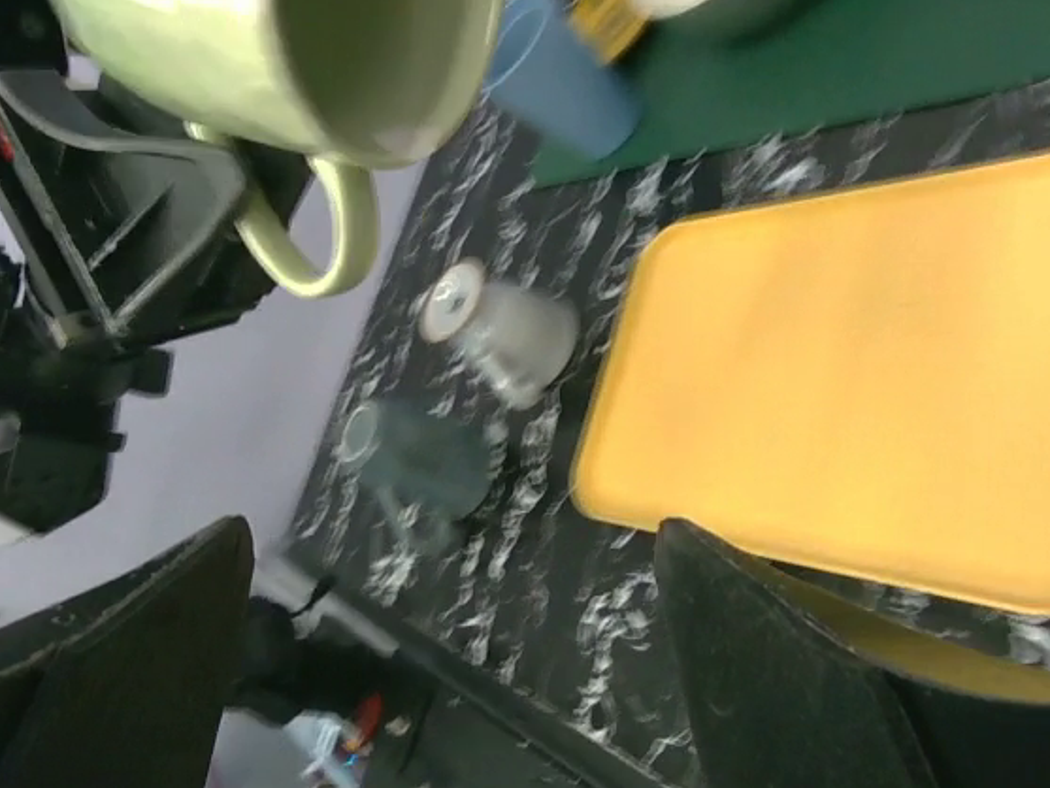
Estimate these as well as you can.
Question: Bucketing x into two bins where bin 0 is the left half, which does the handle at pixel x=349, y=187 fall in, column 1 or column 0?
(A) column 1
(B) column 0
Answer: B

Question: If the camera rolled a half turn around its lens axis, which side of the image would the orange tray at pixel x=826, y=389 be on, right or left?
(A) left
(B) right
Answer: A

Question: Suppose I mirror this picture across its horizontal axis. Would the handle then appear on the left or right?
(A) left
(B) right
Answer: A

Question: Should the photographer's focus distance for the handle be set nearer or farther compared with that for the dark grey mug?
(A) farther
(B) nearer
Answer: B

